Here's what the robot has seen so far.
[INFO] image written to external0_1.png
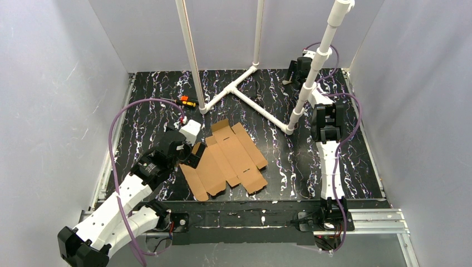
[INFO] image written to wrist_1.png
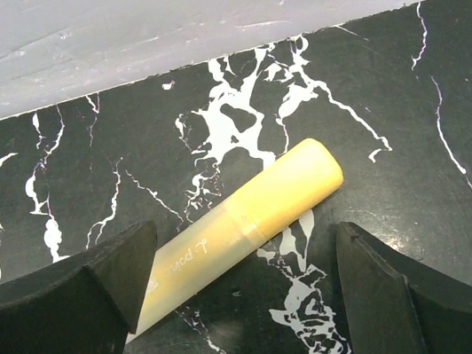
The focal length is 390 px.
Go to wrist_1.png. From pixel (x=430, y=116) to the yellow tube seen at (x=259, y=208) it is 9 cm.
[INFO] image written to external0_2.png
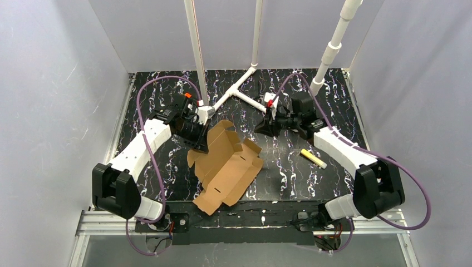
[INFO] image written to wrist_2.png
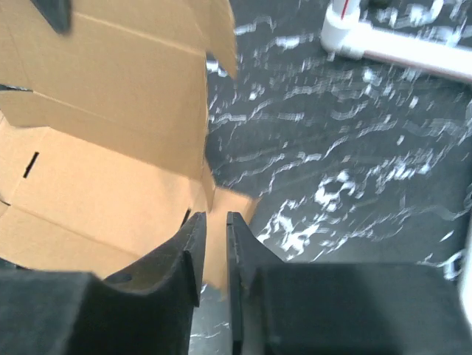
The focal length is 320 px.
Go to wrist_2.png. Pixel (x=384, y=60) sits 36 cm from the camera.
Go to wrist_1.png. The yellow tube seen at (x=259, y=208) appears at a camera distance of 15 cm.
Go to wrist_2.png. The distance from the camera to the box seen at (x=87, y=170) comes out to 33 cm.
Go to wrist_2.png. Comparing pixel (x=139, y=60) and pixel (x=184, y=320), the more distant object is pixel (x=139, y=60).
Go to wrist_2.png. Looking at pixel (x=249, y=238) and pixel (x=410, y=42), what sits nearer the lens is pixel (x=249, y=238).
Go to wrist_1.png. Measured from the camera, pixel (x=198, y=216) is 17 cm away.
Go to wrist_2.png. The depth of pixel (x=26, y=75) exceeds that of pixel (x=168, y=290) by 21 cm.
